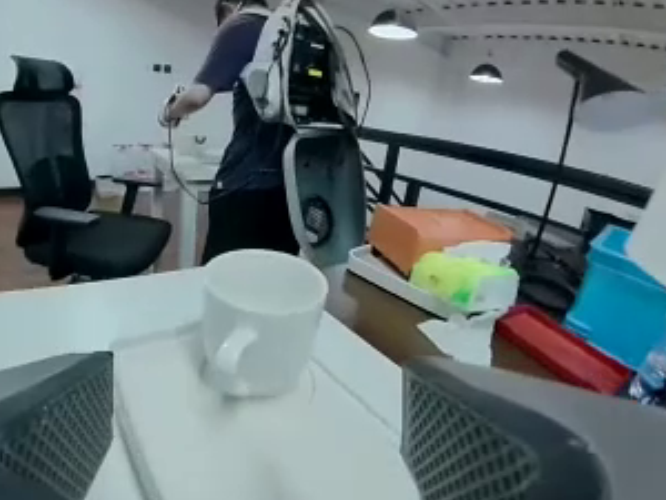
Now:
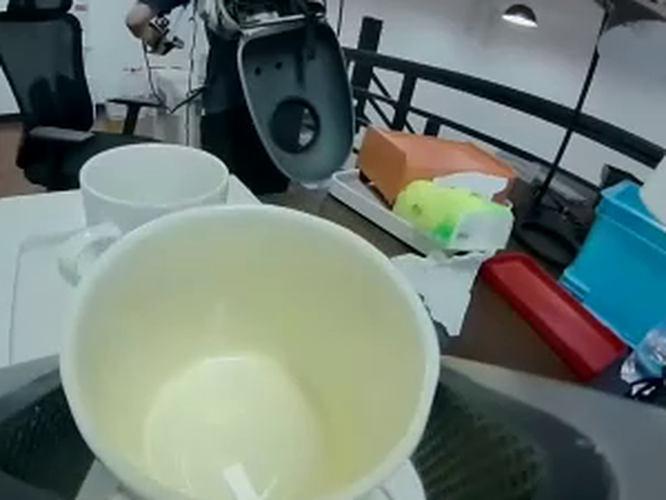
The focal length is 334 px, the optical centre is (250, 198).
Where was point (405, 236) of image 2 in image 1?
[425, 304]
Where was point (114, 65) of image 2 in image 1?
[104, 142]
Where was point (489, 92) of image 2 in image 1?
[473, 155]
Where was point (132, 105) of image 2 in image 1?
[130, 184]
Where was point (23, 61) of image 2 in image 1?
[26, 140]
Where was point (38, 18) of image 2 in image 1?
[41, 99]
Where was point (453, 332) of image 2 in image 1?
hidden
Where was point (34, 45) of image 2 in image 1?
[37, 125]
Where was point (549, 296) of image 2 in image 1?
[557, 340]
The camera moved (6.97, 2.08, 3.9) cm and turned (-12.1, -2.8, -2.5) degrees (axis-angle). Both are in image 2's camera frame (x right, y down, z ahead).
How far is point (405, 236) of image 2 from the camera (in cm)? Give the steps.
In image 1: (425, 304)
Lens distortion: too large to triangulate
Estimated depth ~ 42.8 cm
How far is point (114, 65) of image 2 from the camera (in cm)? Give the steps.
In image 1: (104, 142)
Lens distortion: too large to triangulate
Estimated depth ~ 337.7 cm
